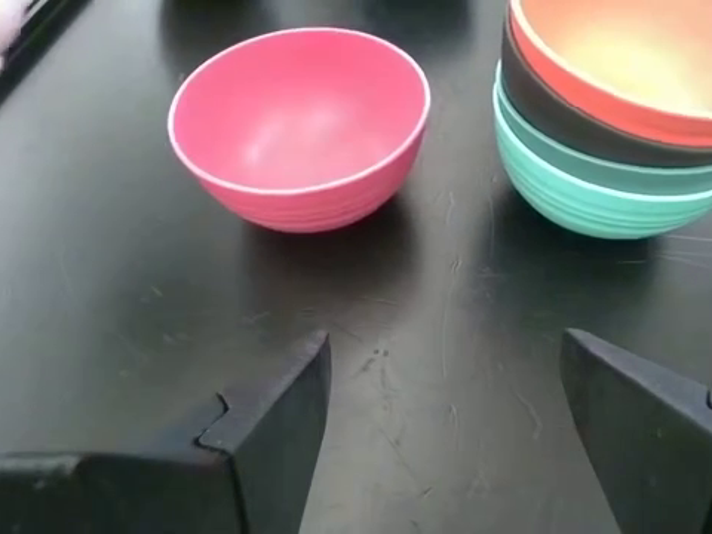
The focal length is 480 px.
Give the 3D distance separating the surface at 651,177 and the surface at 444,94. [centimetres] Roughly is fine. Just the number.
22
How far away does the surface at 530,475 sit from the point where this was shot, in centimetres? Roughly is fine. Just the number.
22
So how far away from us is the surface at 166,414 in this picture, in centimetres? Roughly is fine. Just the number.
26
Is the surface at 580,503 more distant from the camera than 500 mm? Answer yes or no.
no
